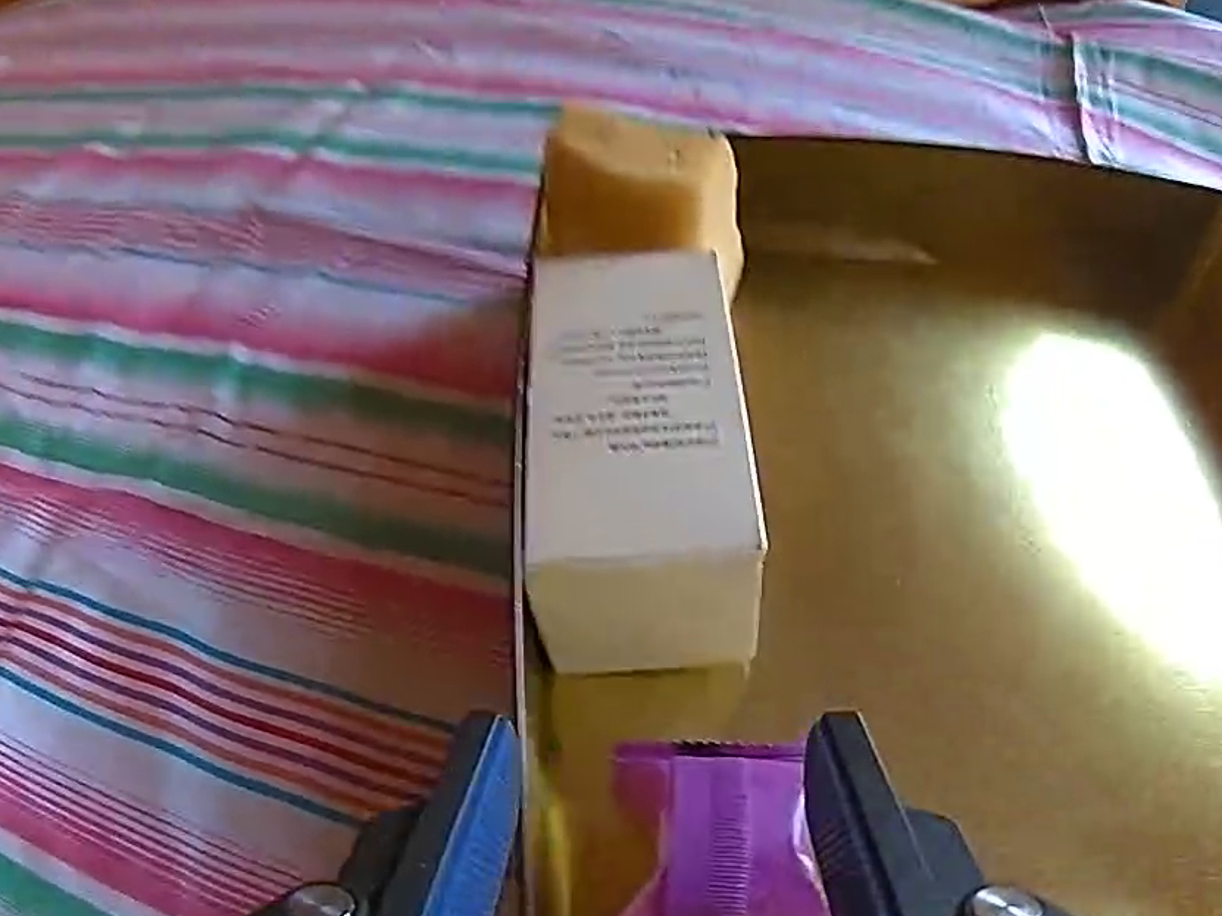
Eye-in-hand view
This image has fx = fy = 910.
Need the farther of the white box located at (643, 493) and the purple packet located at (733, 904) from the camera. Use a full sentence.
Checking the white box located at (643, 493) against the purple packet located at (733, 904), the farther from the camera turns out to be the white box.
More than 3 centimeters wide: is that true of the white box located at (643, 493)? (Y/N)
Y
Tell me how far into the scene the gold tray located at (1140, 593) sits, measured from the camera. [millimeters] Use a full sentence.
Relative to the camera, the gold tray located at (1140, 593) sits at a depth of 248 millimeters.
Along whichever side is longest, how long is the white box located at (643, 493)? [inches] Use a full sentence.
Along its longest axis, the white box located at (643, 493) measures 4.2 inches.
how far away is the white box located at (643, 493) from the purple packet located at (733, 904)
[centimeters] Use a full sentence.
The segment joining the purple packet located at (733, 904) and the white box located at (643, 493) has a length of 8.6 centimeters.
